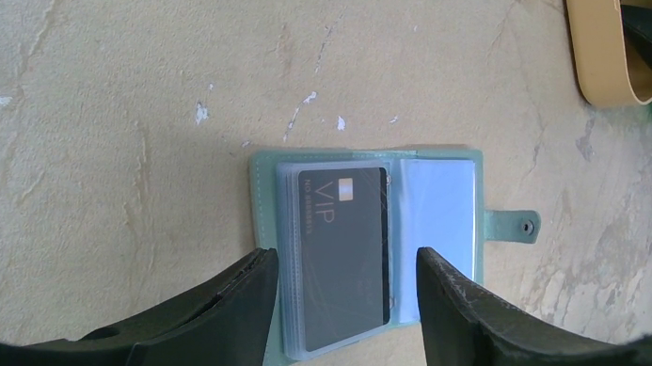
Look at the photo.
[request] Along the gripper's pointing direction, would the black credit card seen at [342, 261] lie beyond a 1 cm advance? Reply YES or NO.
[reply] YES
